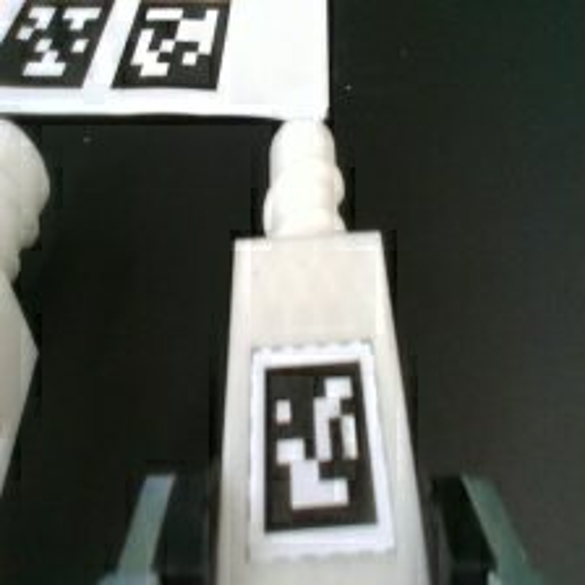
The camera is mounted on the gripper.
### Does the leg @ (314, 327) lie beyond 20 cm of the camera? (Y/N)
N

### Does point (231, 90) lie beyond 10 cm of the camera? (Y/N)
Y

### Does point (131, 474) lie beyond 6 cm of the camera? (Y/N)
Y

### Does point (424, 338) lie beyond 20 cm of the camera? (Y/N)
N

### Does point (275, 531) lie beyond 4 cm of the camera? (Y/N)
Y

